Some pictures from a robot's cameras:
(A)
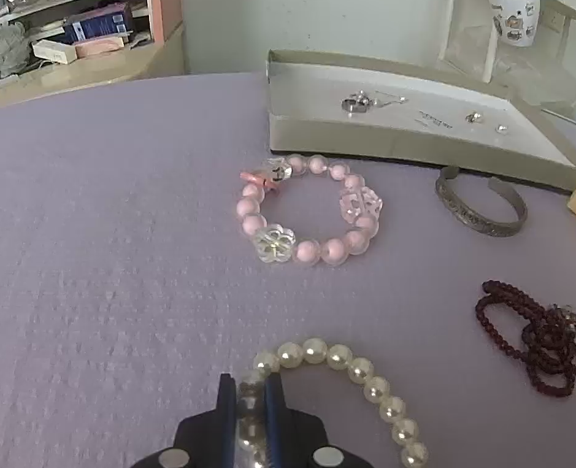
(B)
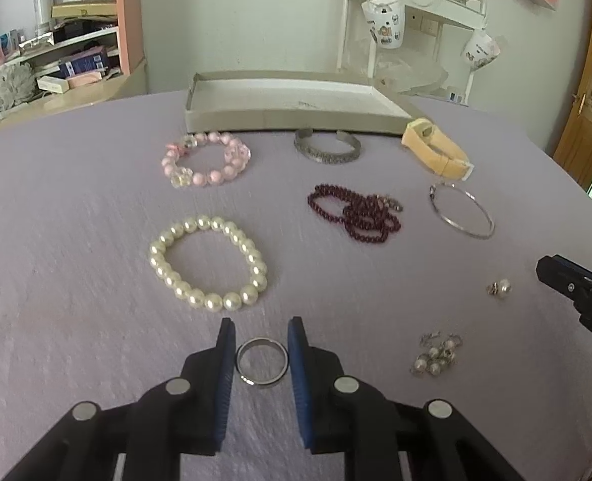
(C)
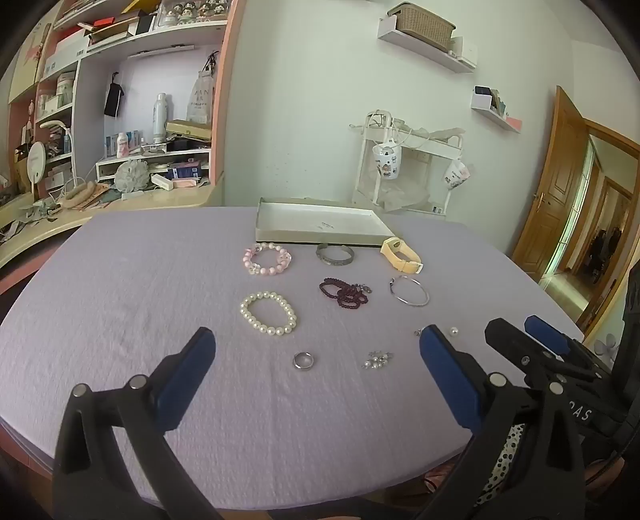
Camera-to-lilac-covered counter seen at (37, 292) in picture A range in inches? approximately 5.8 inches
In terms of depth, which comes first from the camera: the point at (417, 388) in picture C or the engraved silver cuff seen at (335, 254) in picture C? the point at (417, 388) in picture C
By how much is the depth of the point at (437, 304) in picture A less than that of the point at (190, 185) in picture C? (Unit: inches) 21.1 inches
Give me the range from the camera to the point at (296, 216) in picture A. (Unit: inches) approximately 7.8 inches
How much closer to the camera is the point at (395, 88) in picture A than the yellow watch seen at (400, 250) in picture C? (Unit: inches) 3.5 inches
